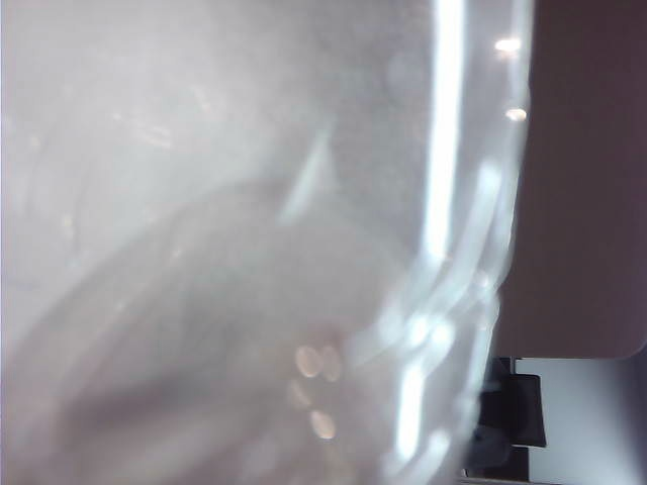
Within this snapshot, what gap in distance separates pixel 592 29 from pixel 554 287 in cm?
25.4

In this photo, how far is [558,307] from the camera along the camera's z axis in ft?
1.662

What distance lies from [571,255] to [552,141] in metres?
0.123

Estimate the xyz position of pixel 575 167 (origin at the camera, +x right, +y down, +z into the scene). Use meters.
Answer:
(0.241, -0.072, 0.452)

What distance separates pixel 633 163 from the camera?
17.51 inches

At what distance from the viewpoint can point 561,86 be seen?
16.83 inches

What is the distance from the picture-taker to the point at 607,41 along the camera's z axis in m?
0.408

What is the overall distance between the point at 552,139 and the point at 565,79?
2.18 inches

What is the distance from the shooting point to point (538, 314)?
51.3 cm

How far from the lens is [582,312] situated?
1.657 feet

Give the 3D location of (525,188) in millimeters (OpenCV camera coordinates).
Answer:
(197, -53, 464)

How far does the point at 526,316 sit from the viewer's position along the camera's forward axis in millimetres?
514

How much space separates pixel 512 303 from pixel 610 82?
239 mm

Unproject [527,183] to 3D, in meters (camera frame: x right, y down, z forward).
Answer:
(0.198, -0.058, 0.462)

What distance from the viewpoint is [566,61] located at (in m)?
0.419

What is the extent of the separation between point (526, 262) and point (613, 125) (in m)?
0.154

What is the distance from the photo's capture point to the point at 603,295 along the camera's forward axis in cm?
49.6

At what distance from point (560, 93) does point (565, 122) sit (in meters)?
0.028
